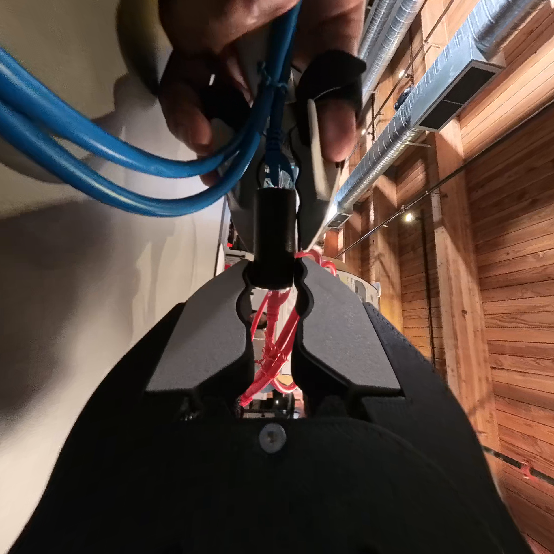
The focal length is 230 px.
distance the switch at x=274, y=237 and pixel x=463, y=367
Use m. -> 2.98
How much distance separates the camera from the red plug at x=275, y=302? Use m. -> 0.15
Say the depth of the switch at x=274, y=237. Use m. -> 0.12
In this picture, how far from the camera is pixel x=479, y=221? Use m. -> 2.60
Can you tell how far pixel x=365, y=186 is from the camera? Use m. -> 3.82
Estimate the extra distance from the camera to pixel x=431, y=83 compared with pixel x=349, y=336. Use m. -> 2.25
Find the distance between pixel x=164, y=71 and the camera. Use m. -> 0.12
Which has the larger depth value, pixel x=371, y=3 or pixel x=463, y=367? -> pixel x=371, y=3
